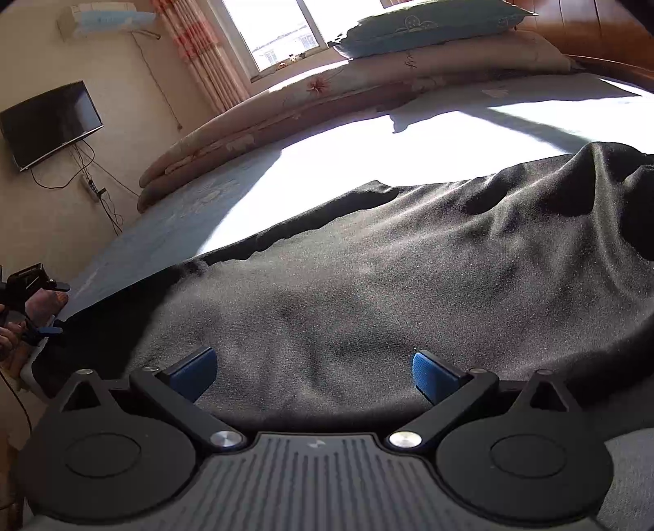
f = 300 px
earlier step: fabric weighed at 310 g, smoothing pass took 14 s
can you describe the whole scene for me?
it's a sunlit bedroom seen from a gripper, with a large piece of dark fabric spread over the near side of a bed. a folded quilt and a pillow sit further back by the window. a screen hangs on the wall to the left, and part of another gripper and a hand show at the left edge.

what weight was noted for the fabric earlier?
310 g

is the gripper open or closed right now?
it's open, with a wide gap between the two fingers.

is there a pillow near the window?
yes, there's a pillow by the window.

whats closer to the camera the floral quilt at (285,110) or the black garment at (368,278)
The black garment

